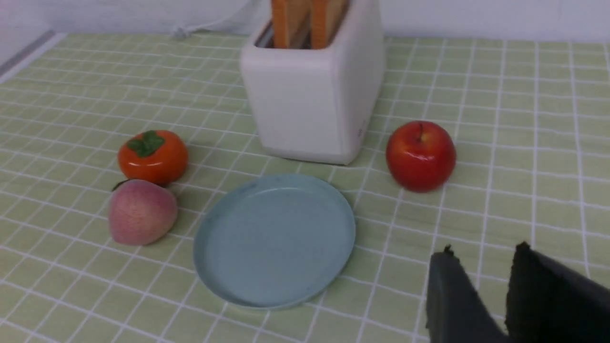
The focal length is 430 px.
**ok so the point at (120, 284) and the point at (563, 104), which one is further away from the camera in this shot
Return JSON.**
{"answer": "point at (563, 104)"}

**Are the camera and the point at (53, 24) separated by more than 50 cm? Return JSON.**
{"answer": true}

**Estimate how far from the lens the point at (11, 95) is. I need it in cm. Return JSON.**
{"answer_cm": 89.5}

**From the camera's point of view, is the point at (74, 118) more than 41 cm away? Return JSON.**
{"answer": true}

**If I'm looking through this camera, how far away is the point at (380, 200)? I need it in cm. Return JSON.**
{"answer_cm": 52.0}

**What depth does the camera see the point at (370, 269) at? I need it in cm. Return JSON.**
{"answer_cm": 45.8}

